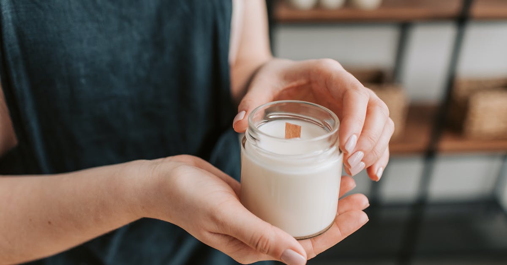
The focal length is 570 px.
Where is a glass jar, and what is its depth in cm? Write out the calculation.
Position in the image: (292, 167)
Endpoints: (286, 100), (298, 239)
Size in the image = sqrt((298 - 286)^2 + (239 - 100)^2) = 140 px
Physical size: about 9.3 cm
Distance = focal length * physical size / size in the image = 570 * 9.3 / 140 = 37.9 cm
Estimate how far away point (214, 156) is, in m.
0.474
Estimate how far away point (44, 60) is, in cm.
40.4
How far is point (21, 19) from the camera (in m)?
0.392
